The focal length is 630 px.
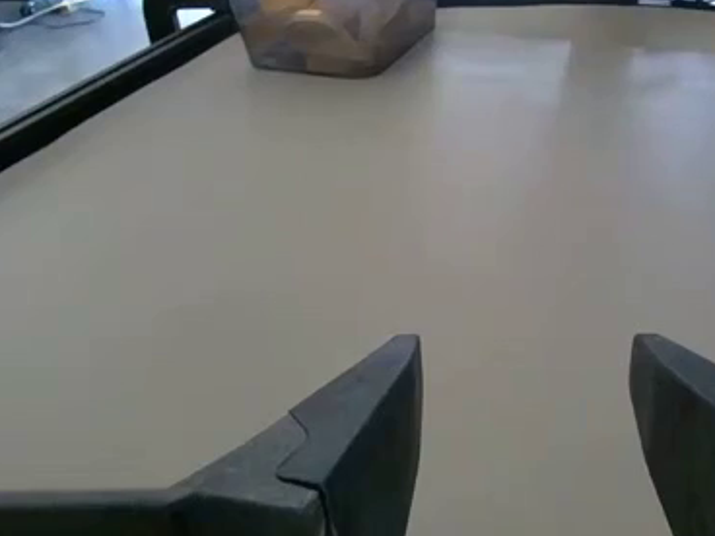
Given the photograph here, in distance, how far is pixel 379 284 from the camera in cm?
31.4

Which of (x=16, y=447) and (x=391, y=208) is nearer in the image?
(x=16, y=447)

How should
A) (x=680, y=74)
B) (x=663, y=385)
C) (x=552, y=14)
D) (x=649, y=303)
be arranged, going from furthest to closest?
(x=552, y=14) → (x=680, y=74) → (x=649, y=303) → (x=663, y=385)

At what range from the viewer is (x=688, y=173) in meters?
0.37

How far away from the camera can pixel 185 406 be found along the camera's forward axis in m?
0.26

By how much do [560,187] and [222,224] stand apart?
0.20 metres

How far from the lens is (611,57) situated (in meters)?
0.53

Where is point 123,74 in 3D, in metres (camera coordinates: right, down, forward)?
(-0.184, -0.156, 0.540)

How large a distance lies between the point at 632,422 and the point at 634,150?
23.4cm

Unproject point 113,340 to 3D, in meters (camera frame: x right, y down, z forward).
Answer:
(-0.105, 0.032, 0.301)

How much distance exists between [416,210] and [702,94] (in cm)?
27.7

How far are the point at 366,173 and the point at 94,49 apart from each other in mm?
3272

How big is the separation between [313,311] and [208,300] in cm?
5.3

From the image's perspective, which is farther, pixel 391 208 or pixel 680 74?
pixel 680 74

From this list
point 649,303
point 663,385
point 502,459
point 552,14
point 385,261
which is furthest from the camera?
point 552,14

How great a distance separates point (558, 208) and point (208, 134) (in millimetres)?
255

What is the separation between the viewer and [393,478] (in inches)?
3.32

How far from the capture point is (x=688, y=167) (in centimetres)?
37.3

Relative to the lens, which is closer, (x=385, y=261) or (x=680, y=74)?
(x=385, y=261)

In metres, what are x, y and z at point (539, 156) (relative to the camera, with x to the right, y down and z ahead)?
(0.120, -0.074, 0.402)

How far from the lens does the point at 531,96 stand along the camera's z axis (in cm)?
48.1

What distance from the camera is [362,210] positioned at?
36.9cm

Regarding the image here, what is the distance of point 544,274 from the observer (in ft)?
1.00
